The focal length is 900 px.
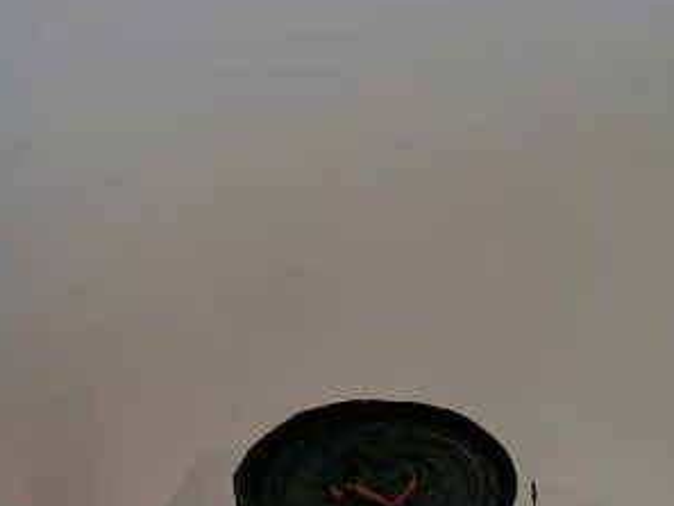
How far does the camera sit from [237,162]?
1.443 ft

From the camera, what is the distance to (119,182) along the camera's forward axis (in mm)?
456

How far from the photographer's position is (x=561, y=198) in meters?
0.41

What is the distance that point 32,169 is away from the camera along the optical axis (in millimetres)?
463

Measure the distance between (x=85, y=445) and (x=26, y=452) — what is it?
0.04 m

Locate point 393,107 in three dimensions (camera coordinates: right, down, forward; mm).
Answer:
(26, -67, 414)

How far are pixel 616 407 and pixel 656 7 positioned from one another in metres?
0.20

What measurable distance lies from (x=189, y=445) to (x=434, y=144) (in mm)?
228

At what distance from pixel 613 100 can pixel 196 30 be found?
0.19 meters

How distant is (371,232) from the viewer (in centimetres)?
43.9

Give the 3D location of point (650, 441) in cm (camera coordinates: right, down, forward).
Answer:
(16.1, 9.7, 45.2)

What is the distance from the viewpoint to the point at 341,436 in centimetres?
14.2

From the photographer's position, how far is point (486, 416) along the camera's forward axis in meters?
0.47

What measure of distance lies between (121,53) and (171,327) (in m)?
0.15

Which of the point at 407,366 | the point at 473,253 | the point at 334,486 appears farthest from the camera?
the point at 407,366

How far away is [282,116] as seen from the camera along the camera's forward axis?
0.43 m

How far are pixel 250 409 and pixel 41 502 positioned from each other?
0.526 feet

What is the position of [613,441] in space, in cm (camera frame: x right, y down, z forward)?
(14.3, 9.8, 45.7)

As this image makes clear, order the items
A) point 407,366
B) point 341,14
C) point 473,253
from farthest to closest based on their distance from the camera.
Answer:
point 407,366 > point 473,253 > point 341,14

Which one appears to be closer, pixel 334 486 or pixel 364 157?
pixel 334 486

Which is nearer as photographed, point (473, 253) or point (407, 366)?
point (473, 253)

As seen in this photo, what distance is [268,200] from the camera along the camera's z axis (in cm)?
44.4
